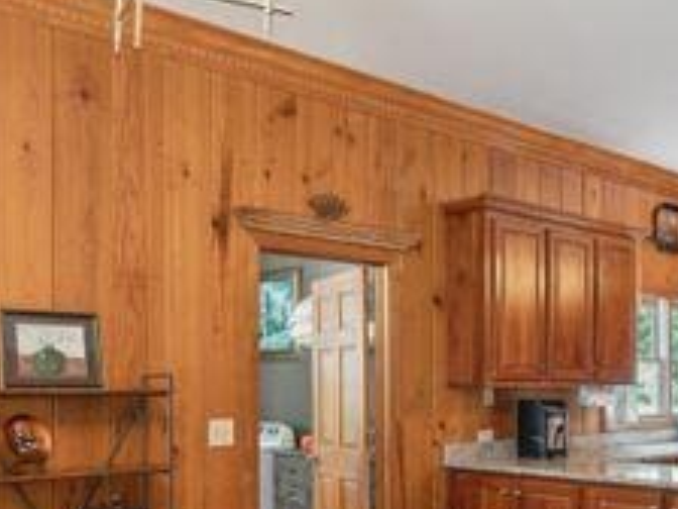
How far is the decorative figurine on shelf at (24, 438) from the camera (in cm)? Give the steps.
Edge pixels: (27, 413), (27, 470)
Actual span ≈ 22.0 cm
Apparent span = 470 - 413 = 57 px
Focal length ≈ 900 px
Distance from the camera = focal length · actual span / apparent span = 900 · 22.0 / 57 = 347.4 cm
